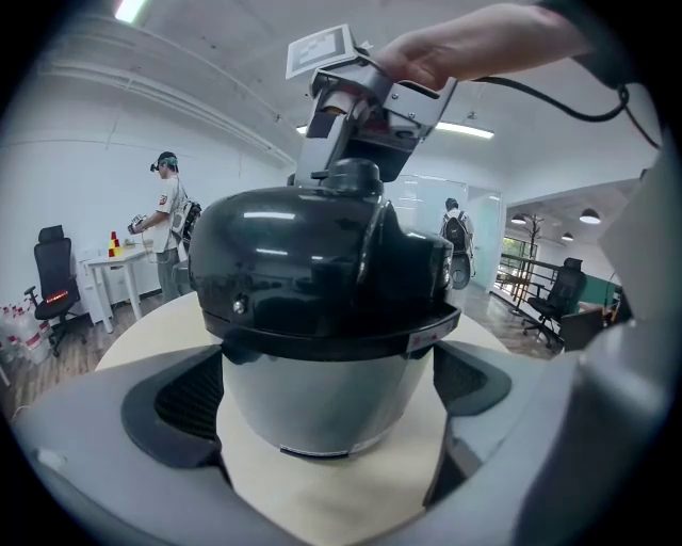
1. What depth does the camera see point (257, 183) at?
3.37 metres
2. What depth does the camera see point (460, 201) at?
3.03 metres
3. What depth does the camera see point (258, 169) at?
3.29 metres
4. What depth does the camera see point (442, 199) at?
3.16 metres
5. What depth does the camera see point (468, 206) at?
3.00 metres
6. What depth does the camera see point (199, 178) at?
2.08 metres
